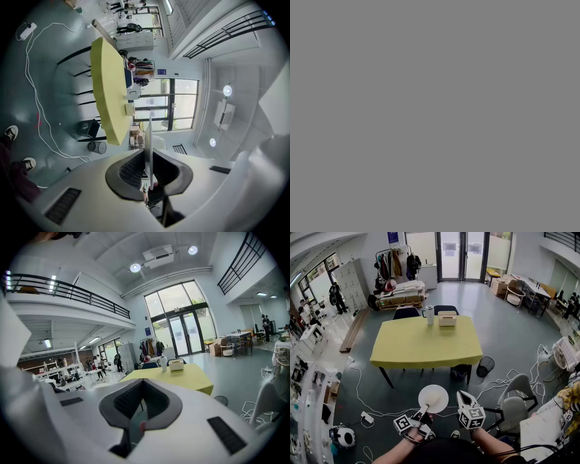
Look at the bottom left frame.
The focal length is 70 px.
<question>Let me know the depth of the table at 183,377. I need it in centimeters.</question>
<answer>70.1 cm</answer>
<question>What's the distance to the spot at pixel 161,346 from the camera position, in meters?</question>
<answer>3.360 m</answer>
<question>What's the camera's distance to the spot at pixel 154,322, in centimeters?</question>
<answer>404.7 cm</answer>
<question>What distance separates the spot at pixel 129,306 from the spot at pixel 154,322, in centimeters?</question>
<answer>209.0 cm</answer>
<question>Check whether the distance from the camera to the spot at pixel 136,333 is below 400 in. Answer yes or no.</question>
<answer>Yes</answer>
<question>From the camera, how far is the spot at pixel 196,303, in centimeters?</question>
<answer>295.4 cm</answer>
